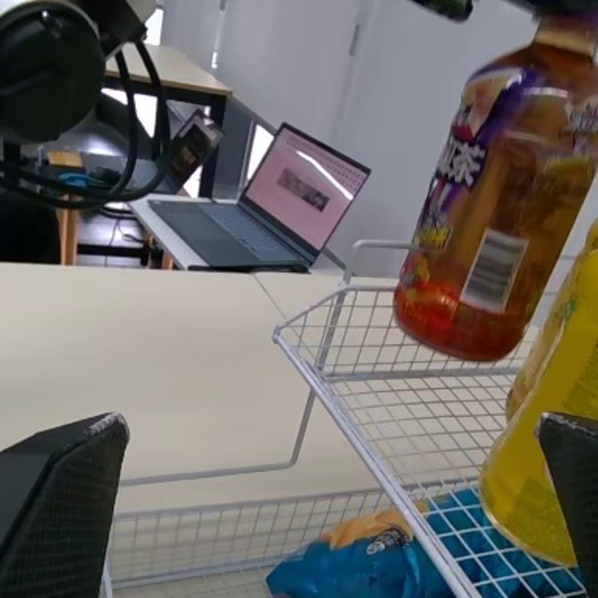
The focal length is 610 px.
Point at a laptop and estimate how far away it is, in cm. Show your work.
Location: (302, 190)
Edge pixels: (197, 253), (357, 162)
Apparent span = √((357 - 197)² + (253 - 162)²) = 184 px
Actual span ≈ 36.3 cm
Distance = focal length · actual span / apparent span = 610 · 36.3 / 184 = 120.3 cm
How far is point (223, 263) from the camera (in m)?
1.090
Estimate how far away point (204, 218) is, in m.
1.266
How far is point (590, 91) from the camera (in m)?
0.213
